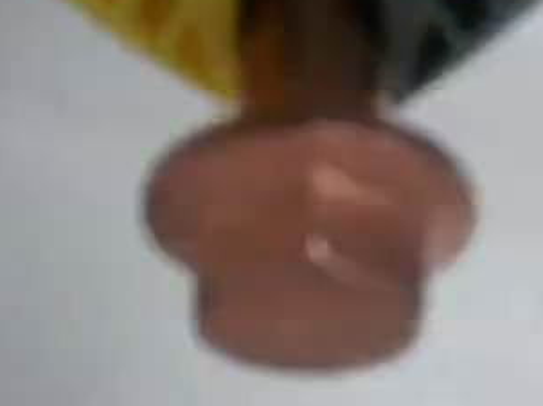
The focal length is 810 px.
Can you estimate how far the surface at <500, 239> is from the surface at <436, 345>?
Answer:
~0.041 m
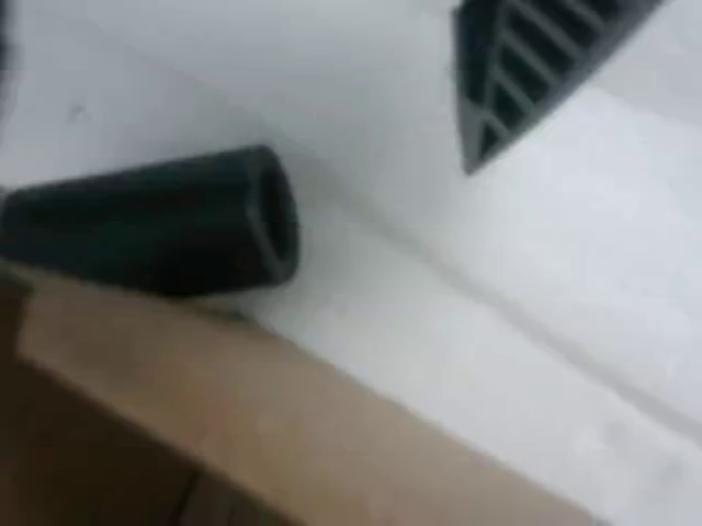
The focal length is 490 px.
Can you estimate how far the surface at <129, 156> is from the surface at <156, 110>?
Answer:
~0.015 m
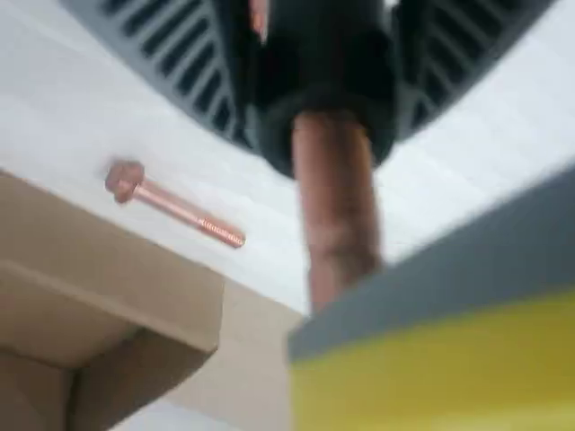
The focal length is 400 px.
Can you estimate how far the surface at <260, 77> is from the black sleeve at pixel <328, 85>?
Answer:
~0.020 m
